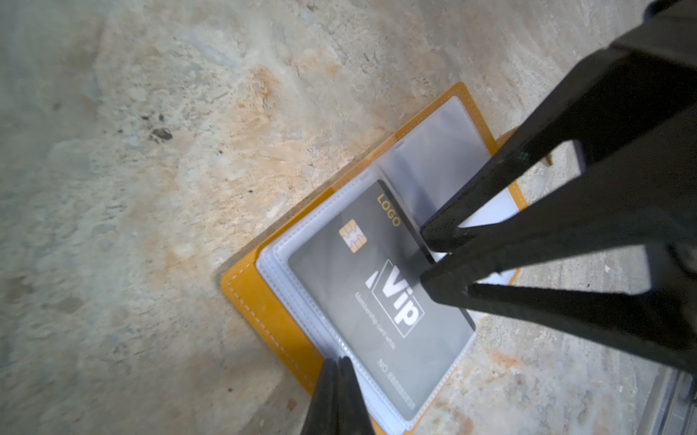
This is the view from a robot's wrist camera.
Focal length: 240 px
<question>Left or right of the gripper: the black credit card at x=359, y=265?</question>
<answer>right</answer>
<question>How far forward until the jaws are level with the black credit card? [cm]</question>
<answer>2.3 centimetres</answer>
